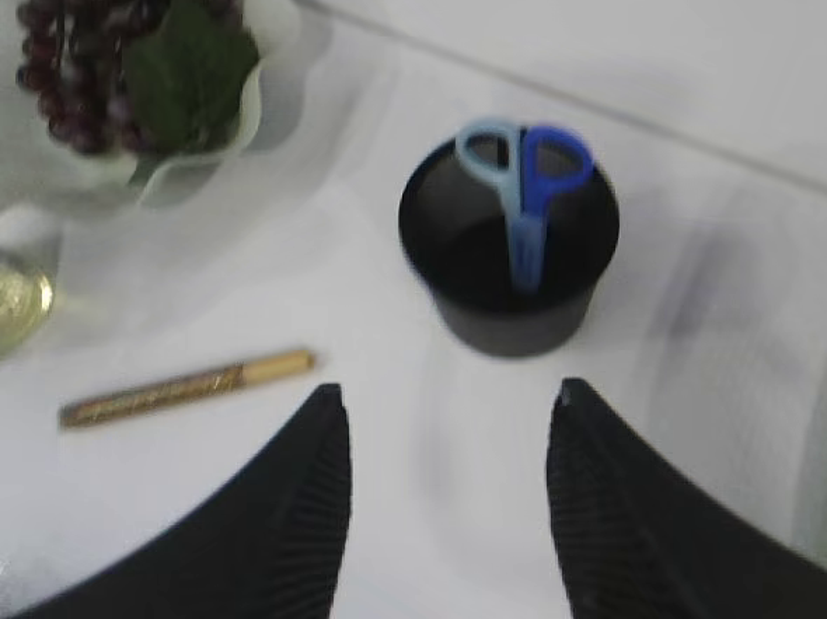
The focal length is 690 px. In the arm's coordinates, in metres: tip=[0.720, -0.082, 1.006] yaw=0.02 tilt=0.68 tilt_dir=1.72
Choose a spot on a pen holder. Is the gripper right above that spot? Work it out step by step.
Pen holder: pixel (453, 233)
Spot straight below the gripper: (485, 416)
Gap right in the image ≈ -0.013 m
Gap up in the image ≈ 0.089 m
Image right, in the arm's axes = (cos(yaw), sin(yaw)) = (cos(0.02), sin(0.02)) = (1.000, 0.020)
Image up, in the arm's axes = (-sin(yaw), cos(yaw)) = (-0.020, 1.000)
Move = gap right × image right + gap up × image up = -0.013 × (1.000, 0.020) + 0.089 × (-0.020, 1.000) = (-0.015, 0.089) m
Goal = tip + move = (0.720, -0.082) + (-0.015, 0.089) = (0.705, 0.007) m
Length of the move = √((-0.015)² + 0.089²) = 0.090 m
Lined up (within 0.02 m)? 0.090 ≥ 0.02, so no
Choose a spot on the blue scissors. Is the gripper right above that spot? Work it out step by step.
Blue scissors: pixel (524, 191)
Spot straight below the gripper: (485, 416)
Gap right in the image ≈ 0.021 m
Gap up in the image ≈ 0.087 m
Image right, in the arm's axes = (cos(yaw), sin(yaw)) = (cos(0.02), sin(0.02)) = (1.000, 0.020)
Image up, in the arm's axes = (-sin(yaw), cos(yaw)) = (-0.020, 1.000)
Move = gap right × image right + gap up × image up = 0.021 × (1.000, 0.020) + 0.087 × (-0.020, 1.000) = (0.019, 0.087) m
Goal = tip + move = (0.720, -0.082) + (0.019, 0.087) = (0.739, 0.005) m
Length of the move = √(0.019² + 0.087²) = 0.089 m
Lined up (within 0.02 m)? 0.089 ≥ 0.02, so no
